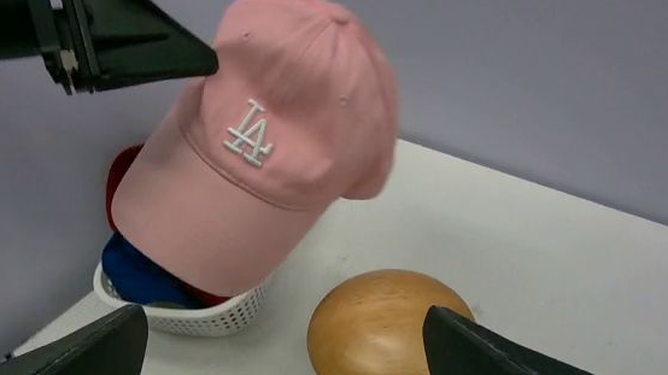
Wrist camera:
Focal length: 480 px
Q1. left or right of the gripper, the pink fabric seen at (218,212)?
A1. Left

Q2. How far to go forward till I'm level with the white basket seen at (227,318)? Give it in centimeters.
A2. Roughly 22.9 cm

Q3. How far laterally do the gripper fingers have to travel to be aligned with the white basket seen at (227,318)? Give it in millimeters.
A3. Left by 67 mm

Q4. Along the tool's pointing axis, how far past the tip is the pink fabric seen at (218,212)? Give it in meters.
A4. Roughly 0.138 m

